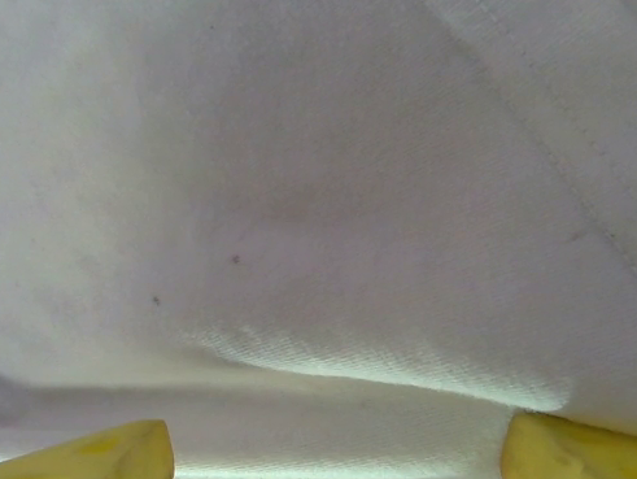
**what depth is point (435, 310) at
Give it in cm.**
Around 8.8 cm.

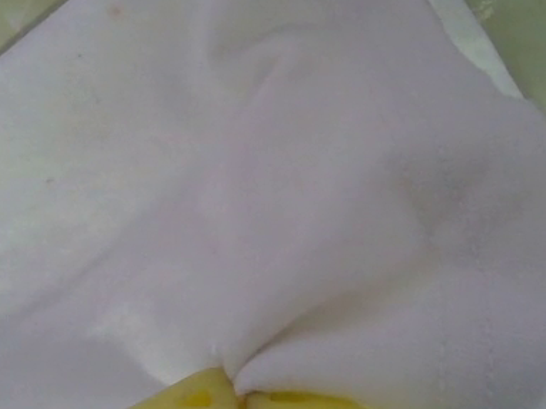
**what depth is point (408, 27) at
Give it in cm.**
Around 14.2 cm.

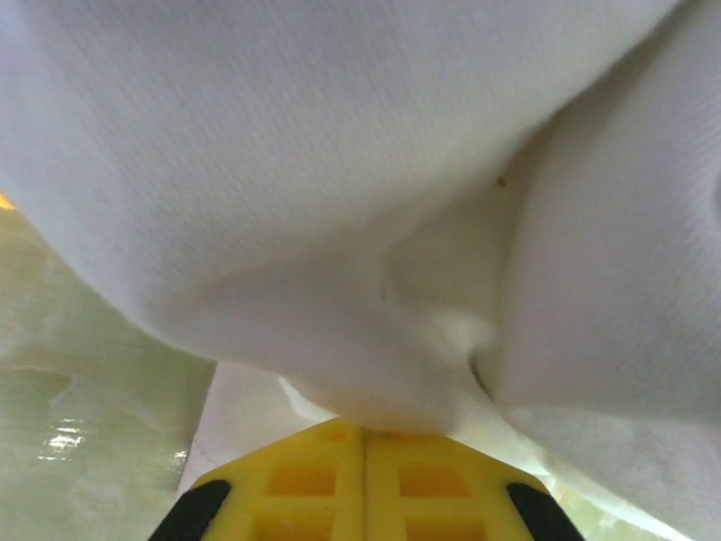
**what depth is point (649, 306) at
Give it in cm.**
Around 6.6 cm.

